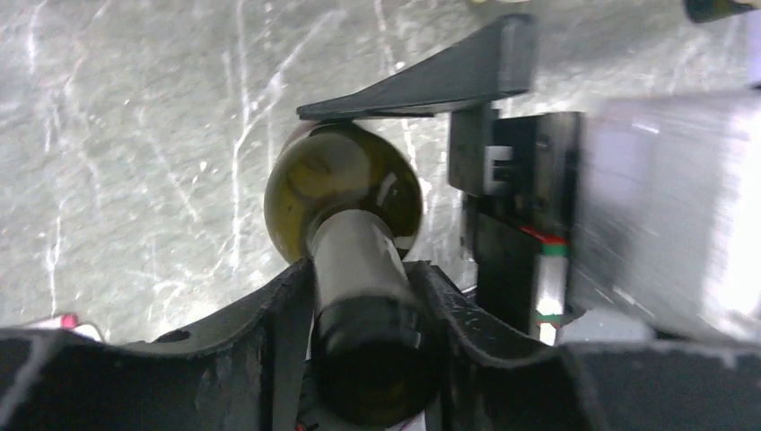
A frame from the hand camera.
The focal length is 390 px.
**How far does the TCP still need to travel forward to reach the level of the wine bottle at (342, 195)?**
The wine bottle at (342, 195) is 1.1 inches ahead.

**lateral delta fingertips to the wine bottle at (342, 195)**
My estimate is 0.4 inches to the left.

